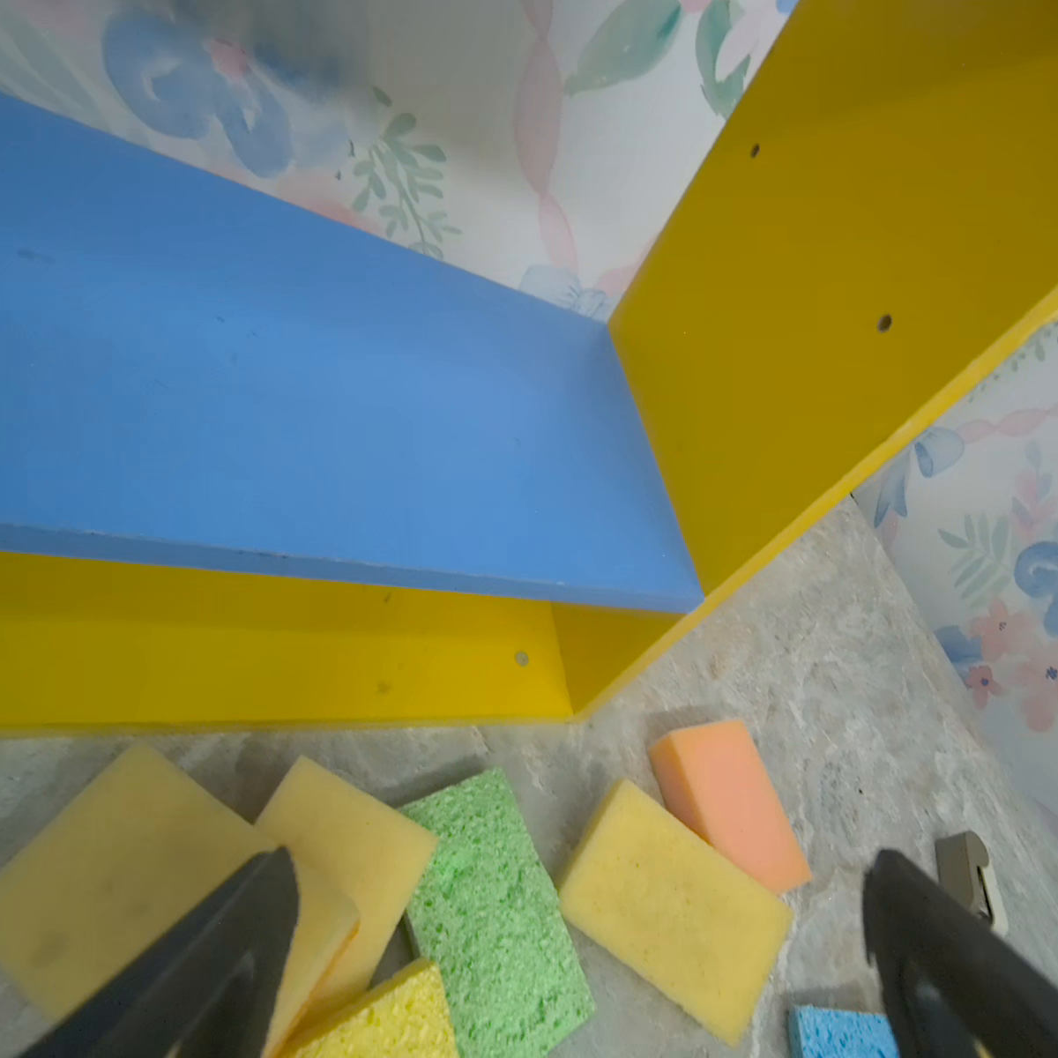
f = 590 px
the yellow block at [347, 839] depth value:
25.1 cm
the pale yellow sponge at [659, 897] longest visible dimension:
11.9 cm
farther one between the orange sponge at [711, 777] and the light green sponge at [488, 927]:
the orange sponge
